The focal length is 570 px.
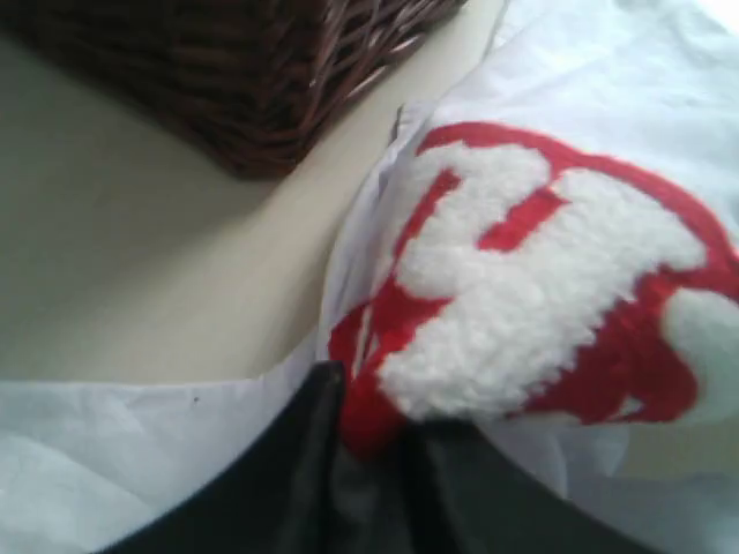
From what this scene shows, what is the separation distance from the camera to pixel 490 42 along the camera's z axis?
13.16 inches

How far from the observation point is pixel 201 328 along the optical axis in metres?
0.218

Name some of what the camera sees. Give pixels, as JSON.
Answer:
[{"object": "white T-shirt", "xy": [520, 289]}]

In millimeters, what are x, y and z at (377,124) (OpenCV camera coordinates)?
(5, -65, 290)

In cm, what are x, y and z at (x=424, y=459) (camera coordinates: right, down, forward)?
(0.8, 3.0, 8.2)

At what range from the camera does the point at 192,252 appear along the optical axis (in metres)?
0.235

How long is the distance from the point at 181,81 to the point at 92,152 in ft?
0.211

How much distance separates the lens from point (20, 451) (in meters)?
0.186

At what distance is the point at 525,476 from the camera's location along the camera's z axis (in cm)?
7.6

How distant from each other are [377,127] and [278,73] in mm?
89

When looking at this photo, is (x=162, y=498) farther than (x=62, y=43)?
No

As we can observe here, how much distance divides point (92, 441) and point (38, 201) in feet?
0.353

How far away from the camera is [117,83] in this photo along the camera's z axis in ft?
0.858

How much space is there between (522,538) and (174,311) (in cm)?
18.4

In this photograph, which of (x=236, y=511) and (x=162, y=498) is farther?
(x=162, y=498)

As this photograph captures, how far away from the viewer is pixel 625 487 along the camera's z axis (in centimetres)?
20.1

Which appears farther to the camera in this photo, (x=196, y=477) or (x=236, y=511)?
(x=196, y=477)

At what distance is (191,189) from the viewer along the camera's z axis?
25.2 centimetres
